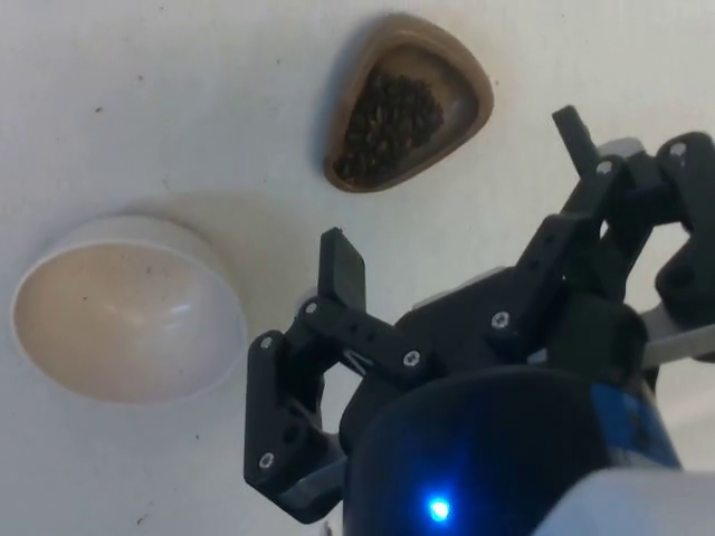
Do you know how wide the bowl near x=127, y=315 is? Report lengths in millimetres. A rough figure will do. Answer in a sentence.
Measured across, the bowl near x=127, y=315 comes to 117 millimeters.
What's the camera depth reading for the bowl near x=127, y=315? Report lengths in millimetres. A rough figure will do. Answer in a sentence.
The scene depth at the bowl near x=127, y=315 is 413 millimeters.
